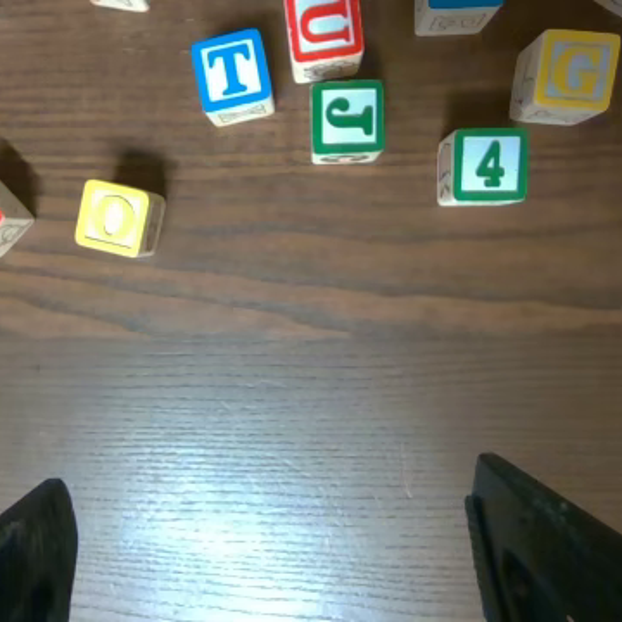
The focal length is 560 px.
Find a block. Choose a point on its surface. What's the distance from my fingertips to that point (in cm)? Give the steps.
Where the fingertips would meet: pixel (254, 514), depth ≈ 9.5 cm
Block: pixel (228, 57), depth ≈ 23.7 cm
Ahead = object depth − fingertip depth = 23.7 − 9.5 = 14.2 cm
Right of the fingertips ≈ -1.1 cm
Down from the fingertips ≈ -14.1 cm
Straight-line distance = √(ahead² + right² + down²) = √(14.2² + (-1.1)² + (-14.1)²) = 20.0 cm
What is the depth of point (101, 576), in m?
0.30
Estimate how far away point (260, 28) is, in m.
0.26
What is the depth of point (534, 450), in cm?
27.4
